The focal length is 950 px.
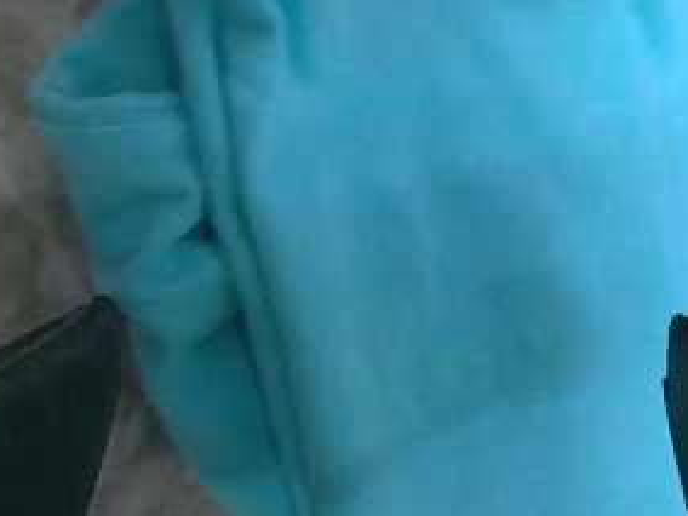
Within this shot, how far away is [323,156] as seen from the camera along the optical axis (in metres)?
0.16

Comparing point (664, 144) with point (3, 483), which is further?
point (664, 144)

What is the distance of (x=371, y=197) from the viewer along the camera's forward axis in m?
0.17

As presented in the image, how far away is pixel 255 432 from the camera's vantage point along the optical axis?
0.17 meters

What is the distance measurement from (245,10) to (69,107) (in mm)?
31

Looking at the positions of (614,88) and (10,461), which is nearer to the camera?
(10,461)

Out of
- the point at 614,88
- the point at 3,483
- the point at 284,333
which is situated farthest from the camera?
the point at 614,88

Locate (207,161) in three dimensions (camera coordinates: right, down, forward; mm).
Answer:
(-21, -15, 151)

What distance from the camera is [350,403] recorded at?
164 millimetres

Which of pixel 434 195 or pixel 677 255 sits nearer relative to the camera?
pixel 434 195

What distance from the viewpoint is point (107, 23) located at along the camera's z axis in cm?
15.1

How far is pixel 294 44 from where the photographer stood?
0.505 feet

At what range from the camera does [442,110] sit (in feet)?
0.56

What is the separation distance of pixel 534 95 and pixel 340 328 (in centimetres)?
5.9

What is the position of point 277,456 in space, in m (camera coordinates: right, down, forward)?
(-0.011, 0.034, 0.166)

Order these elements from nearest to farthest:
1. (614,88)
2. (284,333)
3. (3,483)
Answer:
(3,483) < (284,333) < (614,88)

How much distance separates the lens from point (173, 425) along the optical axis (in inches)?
6.50

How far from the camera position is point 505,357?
0.585 ft

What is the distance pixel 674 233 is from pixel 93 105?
0.399ft

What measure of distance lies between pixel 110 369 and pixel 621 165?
107 mm

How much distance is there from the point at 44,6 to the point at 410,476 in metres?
0.10

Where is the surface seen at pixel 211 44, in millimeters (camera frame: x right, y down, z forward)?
(-20, -33, 148)
